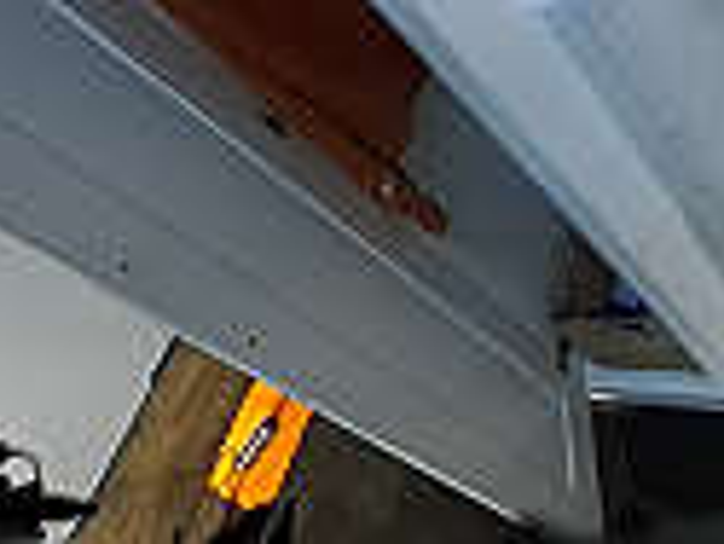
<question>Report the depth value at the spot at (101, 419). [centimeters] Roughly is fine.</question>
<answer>199 centimeters</answer>
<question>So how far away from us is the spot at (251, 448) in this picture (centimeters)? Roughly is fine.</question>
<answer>213 centimeters</answer>
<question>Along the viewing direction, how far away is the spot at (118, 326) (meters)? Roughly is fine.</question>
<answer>2.05 meters</answer>
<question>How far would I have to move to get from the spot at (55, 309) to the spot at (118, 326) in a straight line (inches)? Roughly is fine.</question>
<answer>9 inches</answer>
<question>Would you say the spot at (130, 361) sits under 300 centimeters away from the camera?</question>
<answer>Yes</answer>
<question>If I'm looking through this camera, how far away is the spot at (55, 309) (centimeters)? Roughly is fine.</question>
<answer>191 centimeters</answer>
